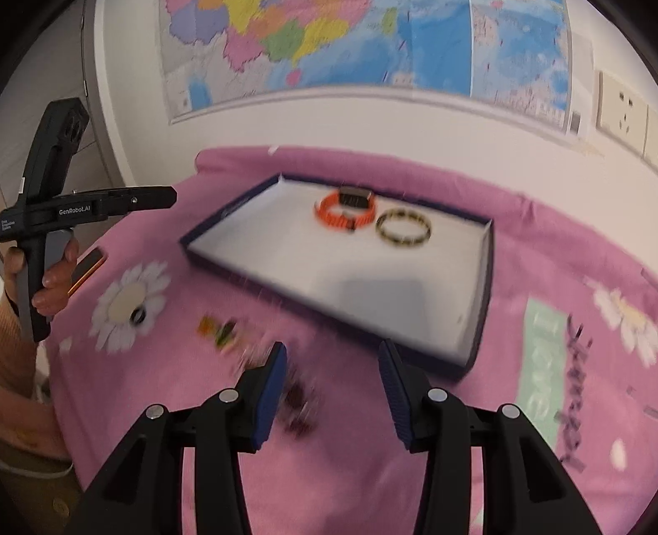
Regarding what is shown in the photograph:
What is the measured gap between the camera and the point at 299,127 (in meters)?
0.41

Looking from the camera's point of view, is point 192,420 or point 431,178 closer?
point 192,420

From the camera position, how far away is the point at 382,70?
0.27 m

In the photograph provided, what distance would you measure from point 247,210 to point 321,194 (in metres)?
0.10

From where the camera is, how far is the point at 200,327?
0.642 feet

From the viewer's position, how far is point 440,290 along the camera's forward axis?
209mm

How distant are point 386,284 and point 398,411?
14.9cm

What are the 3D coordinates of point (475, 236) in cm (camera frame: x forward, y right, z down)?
(25.6, 16.7, -3.8)

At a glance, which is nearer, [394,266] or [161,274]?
[394,266]

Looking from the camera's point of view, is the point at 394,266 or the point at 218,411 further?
the point at 394,266

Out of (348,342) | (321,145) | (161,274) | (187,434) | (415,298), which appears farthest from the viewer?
(321,145)

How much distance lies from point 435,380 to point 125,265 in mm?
400

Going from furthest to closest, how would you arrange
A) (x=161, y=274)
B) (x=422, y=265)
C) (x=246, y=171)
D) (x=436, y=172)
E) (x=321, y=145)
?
(x=246, y=171) > (x=321, y=145) > (x=436, y=172) > (x=161, y=274) > (x=422, y=265)

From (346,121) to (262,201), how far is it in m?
0.18

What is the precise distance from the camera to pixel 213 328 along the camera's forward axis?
0.631 ft

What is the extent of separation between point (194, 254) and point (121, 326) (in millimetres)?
118

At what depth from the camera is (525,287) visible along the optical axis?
0.20 meters

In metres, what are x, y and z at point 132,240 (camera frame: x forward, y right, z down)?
(0.335, -0.331, -0.052)

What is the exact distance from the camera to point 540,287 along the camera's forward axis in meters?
0.20

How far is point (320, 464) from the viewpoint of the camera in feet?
0.38

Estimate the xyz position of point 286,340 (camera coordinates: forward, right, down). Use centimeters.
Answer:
(18.6, -3.3, 5.5)

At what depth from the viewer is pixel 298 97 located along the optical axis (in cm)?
36.7

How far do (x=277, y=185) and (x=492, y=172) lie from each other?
0.31m
